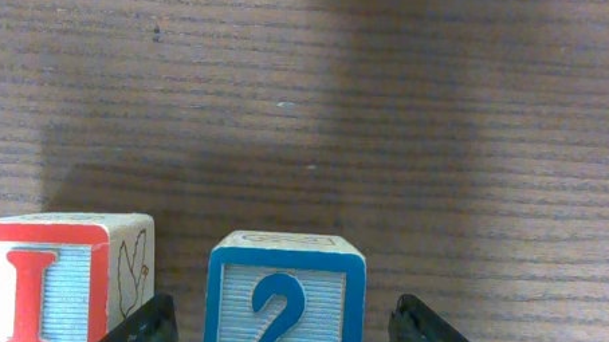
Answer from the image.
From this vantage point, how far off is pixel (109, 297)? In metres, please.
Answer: 0.080 m
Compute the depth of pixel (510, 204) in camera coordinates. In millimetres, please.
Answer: 115 mm
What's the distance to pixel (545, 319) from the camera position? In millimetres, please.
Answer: 115 mm
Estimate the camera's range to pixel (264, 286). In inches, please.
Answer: 3.2 in
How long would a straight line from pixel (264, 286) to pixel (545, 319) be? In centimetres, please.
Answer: 7.8 cm
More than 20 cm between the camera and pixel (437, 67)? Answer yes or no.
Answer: No
